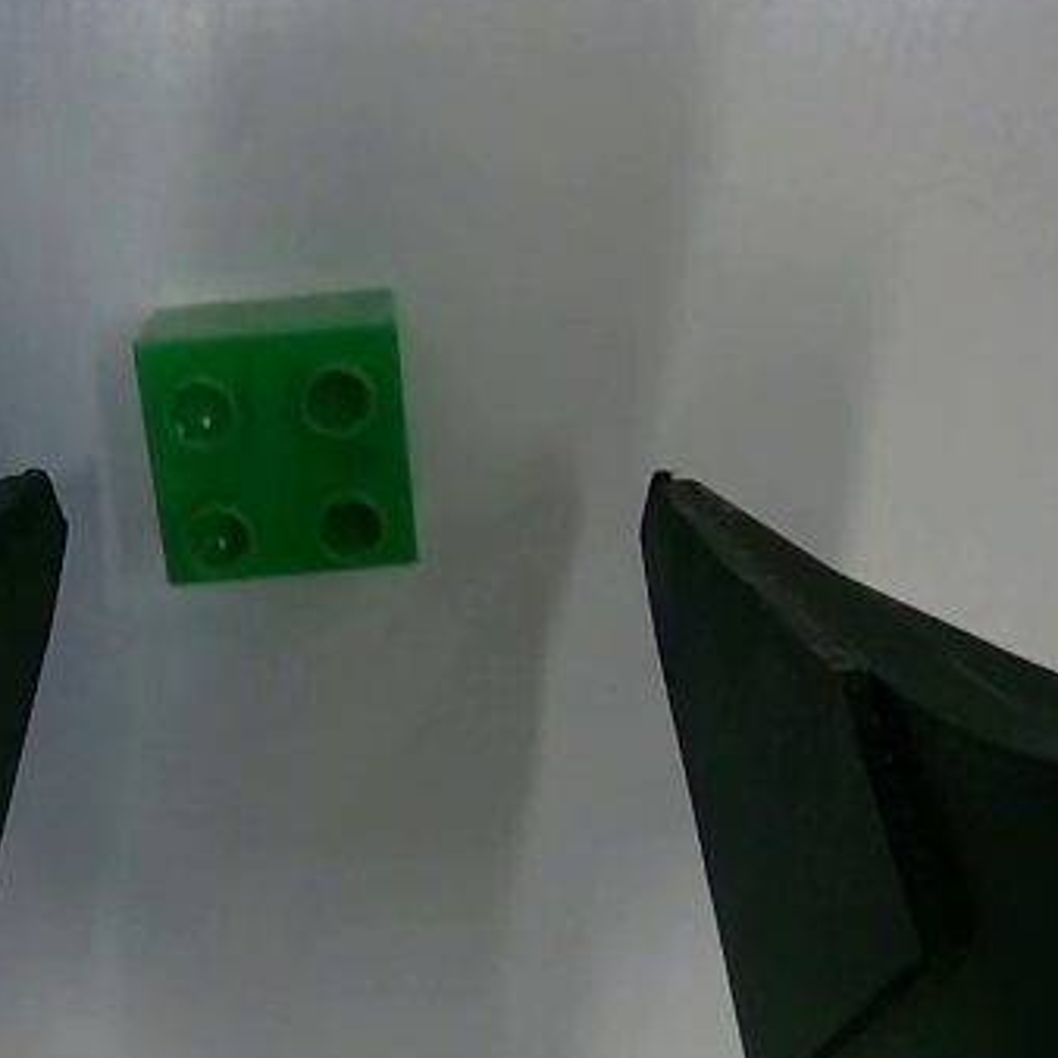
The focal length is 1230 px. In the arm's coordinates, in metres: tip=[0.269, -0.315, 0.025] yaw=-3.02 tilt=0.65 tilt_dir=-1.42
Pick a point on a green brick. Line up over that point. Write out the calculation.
Green brick: at (270, 399)
Where the gripper would land: (347, 507)
Offset right in the image ≈ -0.009 m
Offset up in the image ≈ 0.014 m
Image right, in the arm's axes = (cos(yaw), sin(yaw)) = (cos(-3.02), sin(-3.02)) = (-0.993, -0.121)
Image up, in the arm's axes = (-sin(yaw), cos(yaw)) = (0.121, -0.993)
Move = offset right · image right + offset up · image up = -0.009 · (-0.993, -0.121) + 0.014 · (0.121, -0.993) = (0.011, -0.013) m
Goal = tip + move = (0.269, -0.315) + (0.011, -0.013) = (0.280, -0.328) m
Length of the move = √(0.011² + (-0.013)²) = 0.017 m
Already lined up (within 0.02 m)? 0.017 < 0.02, so yes
